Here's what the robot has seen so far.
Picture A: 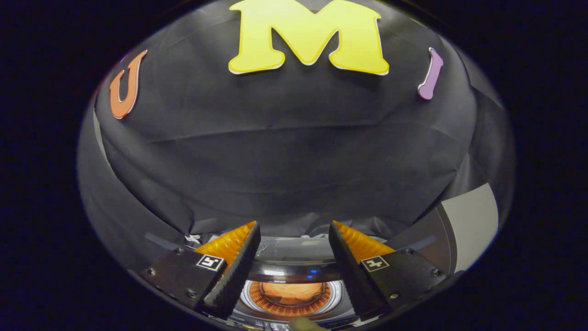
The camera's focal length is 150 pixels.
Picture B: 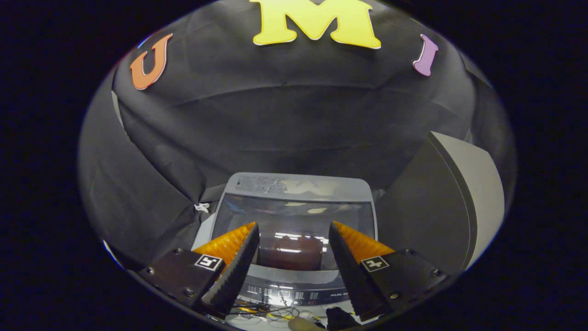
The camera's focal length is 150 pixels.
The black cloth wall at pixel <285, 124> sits 52.6cm from the camera.
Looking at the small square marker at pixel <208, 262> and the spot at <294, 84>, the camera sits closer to the small square marker at pixel <208, 262>.
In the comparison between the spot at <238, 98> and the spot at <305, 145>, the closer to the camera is the spot at <238, 98>.
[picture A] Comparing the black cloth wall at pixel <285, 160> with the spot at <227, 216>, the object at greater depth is the spot at <227, 216>.
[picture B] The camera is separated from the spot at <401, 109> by 44.8cm.
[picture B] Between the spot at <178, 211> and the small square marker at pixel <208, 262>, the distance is 104.3cm.
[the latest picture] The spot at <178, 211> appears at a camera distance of 70.6cm.
